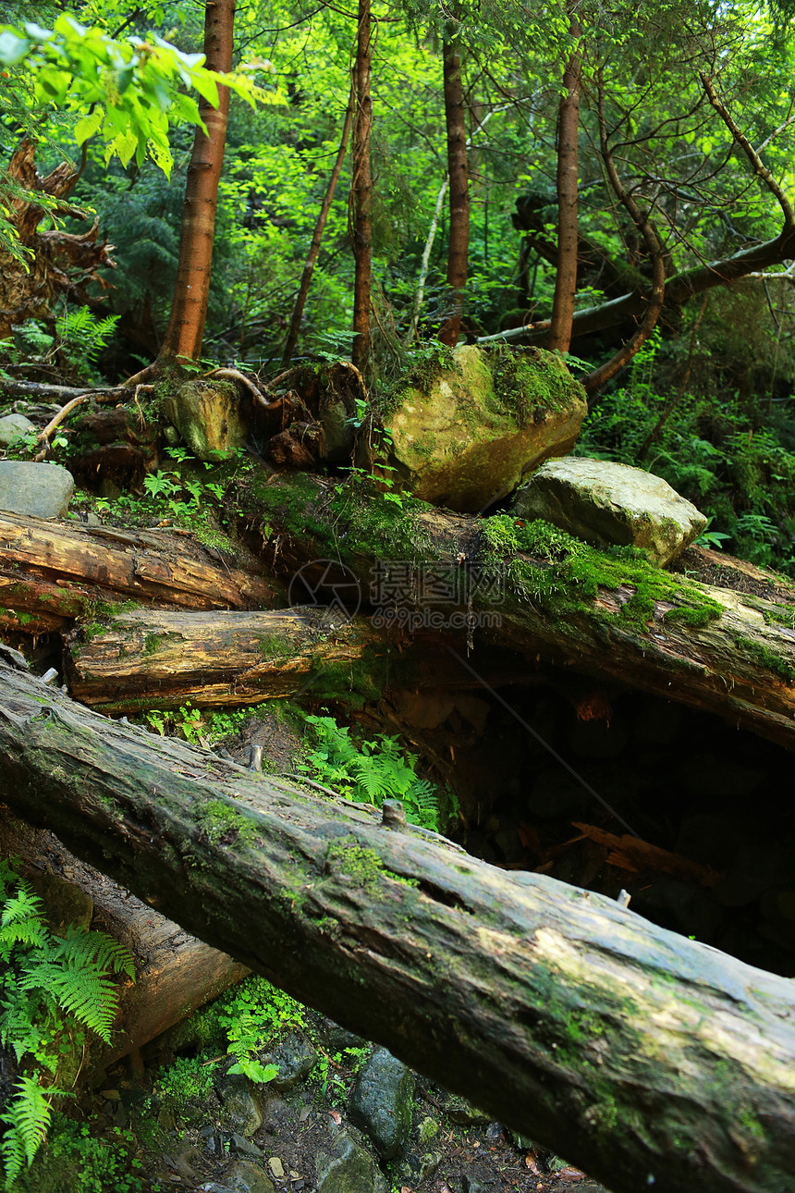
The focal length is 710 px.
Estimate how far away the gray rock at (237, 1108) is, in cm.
362.7
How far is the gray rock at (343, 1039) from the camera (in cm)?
413.7
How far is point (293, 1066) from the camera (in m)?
3.906
